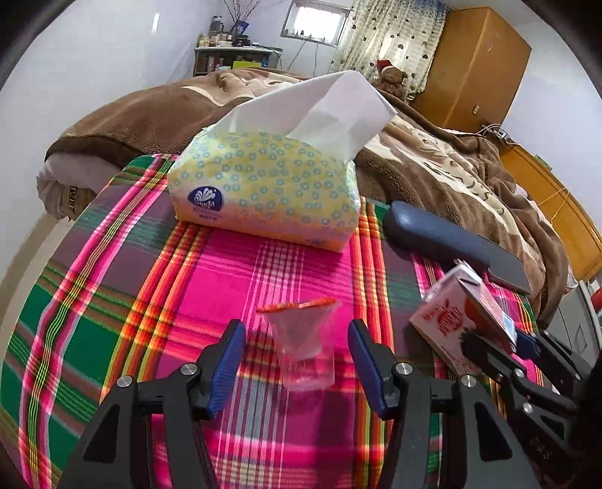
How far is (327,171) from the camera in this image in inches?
5.76

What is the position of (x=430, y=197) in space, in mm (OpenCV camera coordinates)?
(246, -125, 370)

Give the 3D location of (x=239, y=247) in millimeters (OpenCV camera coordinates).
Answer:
(-41, -12, 159)

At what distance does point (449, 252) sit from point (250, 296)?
18.8cm

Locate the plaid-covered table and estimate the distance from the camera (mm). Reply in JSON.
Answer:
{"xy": [113, 282], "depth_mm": 116}

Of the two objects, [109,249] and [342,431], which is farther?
[109,249]

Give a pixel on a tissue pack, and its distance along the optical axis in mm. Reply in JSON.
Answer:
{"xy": [263, 192], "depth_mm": 140}

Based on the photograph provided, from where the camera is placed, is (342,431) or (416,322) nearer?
(342,431)

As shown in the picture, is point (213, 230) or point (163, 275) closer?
point (163, 275)

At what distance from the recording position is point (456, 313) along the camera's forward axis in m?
0.118

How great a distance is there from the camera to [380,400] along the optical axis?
0.066m

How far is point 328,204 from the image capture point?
5.68 inches

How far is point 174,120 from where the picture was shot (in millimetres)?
287

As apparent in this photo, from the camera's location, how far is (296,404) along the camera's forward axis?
10.5 centimetres

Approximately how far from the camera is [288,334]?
0.105m

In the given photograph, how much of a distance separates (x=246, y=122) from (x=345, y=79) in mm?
71

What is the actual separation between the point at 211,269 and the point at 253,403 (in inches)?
3.35

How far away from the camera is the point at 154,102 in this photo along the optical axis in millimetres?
274

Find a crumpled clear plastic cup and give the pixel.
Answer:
[303,342]

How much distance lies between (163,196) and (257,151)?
0.329ft
